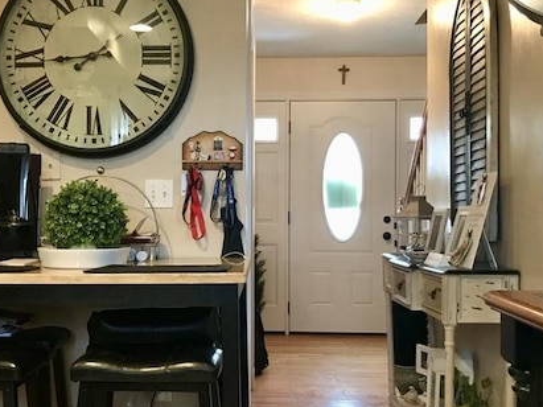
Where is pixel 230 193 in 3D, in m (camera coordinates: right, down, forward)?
(-0.15, -0.04, 2.33)

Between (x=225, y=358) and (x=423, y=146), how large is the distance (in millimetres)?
3549

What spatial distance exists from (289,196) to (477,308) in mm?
3583

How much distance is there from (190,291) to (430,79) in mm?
2461

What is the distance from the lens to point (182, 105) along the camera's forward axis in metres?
2.36

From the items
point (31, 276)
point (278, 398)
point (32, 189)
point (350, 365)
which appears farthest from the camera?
point (350, 365)

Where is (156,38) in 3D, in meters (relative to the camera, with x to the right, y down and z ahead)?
(-0.43, -0.61, 2.36)

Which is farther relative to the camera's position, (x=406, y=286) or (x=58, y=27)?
(x=406, y=286)

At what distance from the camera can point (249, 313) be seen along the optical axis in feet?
9.26

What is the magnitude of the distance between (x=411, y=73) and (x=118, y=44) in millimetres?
3922

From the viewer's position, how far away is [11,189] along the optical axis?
217 centimetres

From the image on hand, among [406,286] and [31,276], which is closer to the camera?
[31,276]

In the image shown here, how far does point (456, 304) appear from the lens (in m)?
2.29

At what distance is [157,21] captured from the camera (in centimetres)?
236

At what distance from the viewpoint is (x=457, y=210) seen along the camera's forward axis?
2767 millimetres

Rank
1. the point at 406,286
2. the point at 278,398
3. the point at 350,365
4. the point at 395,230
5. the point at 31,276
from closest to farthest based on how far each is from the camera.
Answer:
the point at 31,276, the point at 406,286, the point at 278,398, the point at 350,365, the point at 395,230

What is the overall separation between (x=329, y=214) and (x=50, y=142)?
12.1 ft

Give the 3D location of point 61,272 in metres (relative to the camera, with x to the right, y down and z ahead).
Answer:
(-0.61, 0.20, 1.78)

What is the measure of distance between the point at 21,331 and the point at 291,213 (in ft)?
12.9

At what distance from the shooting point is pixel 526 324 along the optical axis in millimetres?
1181

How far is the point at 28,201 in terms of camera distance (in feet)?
7.29

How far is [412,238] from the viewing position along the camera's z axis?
3572mm

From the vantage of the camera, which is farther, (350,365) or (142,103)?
(350,365)
